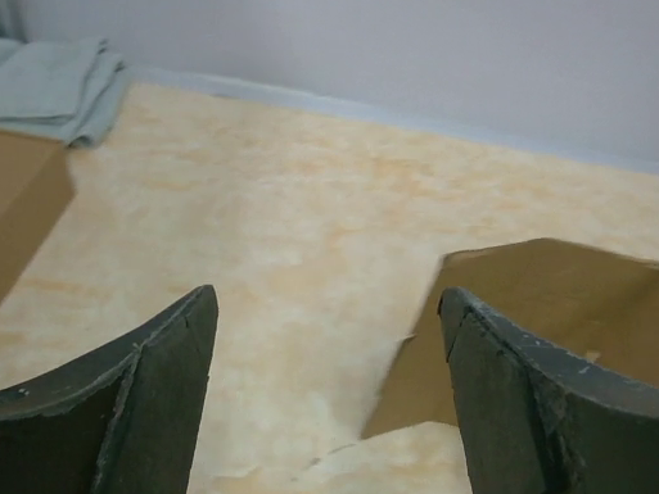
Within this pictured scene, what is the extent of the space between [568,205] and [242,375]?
0.423m

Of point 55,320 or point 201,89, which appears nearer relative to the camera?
point 55,320

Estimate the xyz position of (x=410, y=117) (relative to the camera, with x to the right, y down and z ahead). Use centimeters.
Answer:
(10.6, -17.1, 65.5)

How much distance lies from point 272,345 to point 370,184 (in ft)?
0.766

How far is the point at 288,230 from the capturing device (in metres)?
0.477

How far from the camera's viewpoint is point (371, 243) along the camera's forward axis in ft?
1.579

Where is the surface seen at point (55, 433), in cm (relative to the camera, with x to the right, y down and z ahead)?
(-3.5, 2.4, 6.4)

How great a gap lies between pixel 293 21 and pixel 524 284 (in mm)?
462

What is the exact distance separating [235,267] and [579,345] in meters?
0.272

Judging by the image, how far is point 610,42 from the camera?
0.572m

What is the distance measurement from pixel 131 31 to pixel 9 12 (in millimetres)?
136

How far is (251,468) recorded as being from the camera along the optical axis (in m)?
0.321

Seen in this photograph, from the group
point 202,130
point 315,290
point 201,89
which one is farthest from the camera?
point 201,89

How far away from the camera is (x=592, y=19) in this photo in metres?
0.555

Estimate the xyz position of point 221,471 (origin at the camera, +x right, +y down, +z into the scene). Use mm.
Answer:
(-68, 141, 317)

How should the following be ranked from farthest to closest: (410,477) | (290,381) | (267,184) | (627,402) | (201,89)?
(201,89), (267,184), (290,381), (410,477), (627,402)

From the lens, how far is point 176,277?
416mm

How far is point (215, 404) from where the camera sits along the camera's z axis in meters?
0.346

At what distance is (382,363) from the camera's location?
1.279ft

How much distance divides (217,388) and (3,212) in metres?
0.202

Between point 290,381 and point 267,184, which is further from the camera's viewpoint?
point 267,184

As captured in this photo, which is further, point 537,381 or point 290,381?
point 290,381

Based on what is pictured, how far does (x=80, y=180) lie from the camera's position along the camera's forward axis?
48.0 cm
